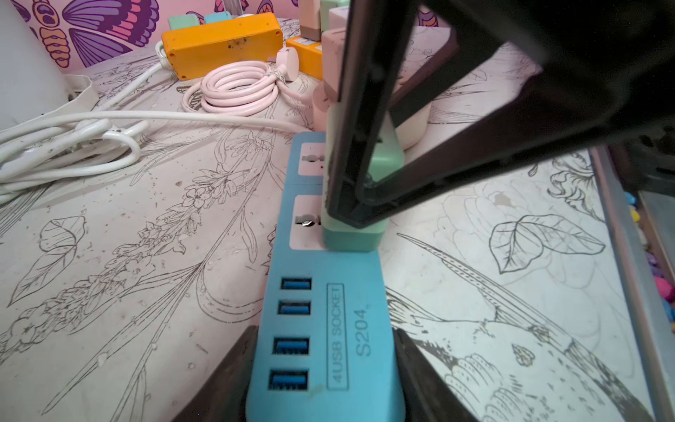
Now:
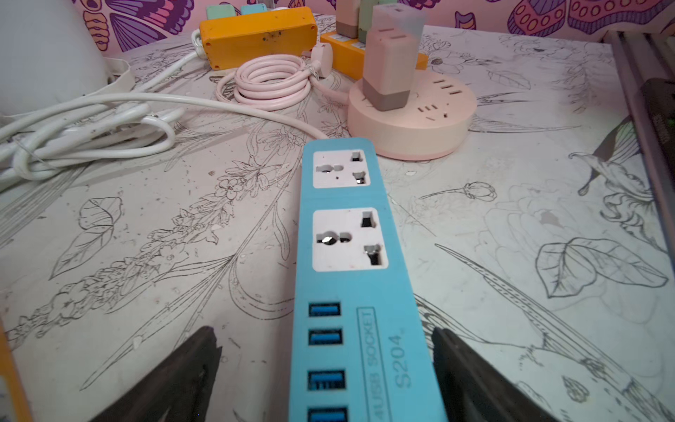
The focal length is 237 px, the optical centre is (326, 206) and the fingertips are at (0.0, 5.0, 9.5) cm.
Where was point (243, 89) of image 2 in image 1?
[210, 97]
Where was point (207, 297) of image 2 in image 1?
[175, 307]
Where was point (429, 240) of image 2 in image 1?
[392, 230]
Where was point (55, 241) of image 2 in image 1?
[13, 267]
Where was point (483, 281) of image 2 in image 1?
[442, 264]
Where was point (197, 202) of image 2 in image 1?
[164, 213]
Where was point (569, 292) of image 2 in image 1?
[518, 266]
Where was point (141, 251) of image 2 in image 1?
[106, 268]
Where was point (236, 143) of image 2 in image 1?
[203, 152]
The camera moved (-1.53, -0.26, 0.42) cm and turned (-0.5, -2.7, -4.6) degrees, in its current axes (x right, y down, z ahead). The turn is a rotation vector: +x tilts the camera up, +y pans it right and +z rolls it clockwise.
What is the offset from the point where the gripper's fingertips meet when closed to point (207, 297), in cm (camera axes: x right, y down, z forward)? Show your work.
Match in image 1: (175, 307)
Lens distortion: small
Corrected for the turn = (175, 307) rotated by (0.5, 2.7, 4.6) degrees = (184, 290)
Shift in x = 184 - 207 = -23 px
Pixels from centre = 184 - 326 = -142 px
Depth = (focal length * move right - pixels from centre * move ahead) / shift = (237 * (-1.53) - (-142) * 0.42) / (-23) = (-362.61 - (-59.64)) / (-23) = -302.97 / (-23) = 13.2 cm
Right of the camera: about -6.6 cm
Down from the camera: about 4.8 cm
From the fingertips = (right, down, depth) - fingertips = (-6.6, 4.8, 13.2) - (0.0, 5.0, 9.5) = (-6.6, -0.2, 3.7) cm
Between the fingers? no
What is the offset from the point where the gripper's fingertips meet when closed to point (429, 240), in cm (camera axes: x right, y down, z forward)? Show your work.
Match in image 1: (392, 230)
Lens distortion: small
Corrected for the turn = (392, 230) rotated by (0.5, 2.7, 4.6) degrees = (402, 234)
Shift in x = 402 - 429 = -27 px
Pixels from centre = 402 - 326 = 76 px
Depth = (focal length * move right - pixels from centre * move ahead) / shift = (237 * (-1.53) - 76 * 0.42) / (-27) = (-362.61 - 31.92) / (-27) = -394.53 / (-27) = 14.6 cm
Right of the camera = (x - centre x) * depth / focal length = (429 - 326) * 14.6 / 237 = 6.3 cm
Down from the camera = (y - centre y) * depth / focal length = (240 - 206) * 14.6 / 237 = 2.1 cm
From the fingertips = (right, down, depth) - fingertips = (6.3, 2.1, 14.6) - (0.0, 5.0, 9.5) = (6.3, -2.9, 5.1) cm
Between the fingers? no
